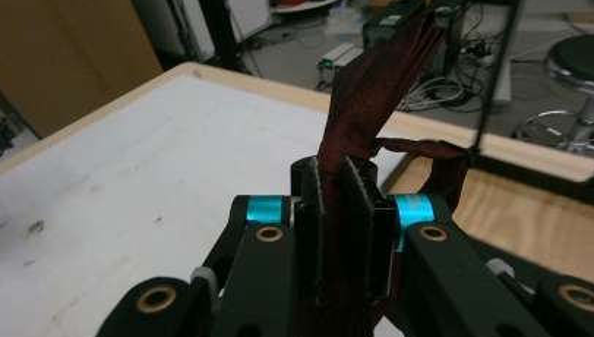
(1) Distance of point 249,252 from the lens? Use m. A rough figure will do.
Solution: It's roughly 0.06 m from the lens.
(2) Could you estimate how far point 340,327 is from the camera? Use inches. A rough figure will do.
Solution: It's 4 in away.
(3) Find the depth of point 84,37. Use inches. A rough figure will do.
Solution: Roughly 64 in.
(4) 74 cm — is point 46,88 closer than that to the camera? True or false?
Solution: False.
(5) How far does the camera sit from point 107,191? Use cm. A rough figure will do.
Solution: It's about 40 cm away.
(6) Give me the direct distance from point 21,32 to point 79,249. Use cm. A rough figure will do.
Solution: Around 165 cm, point to point.
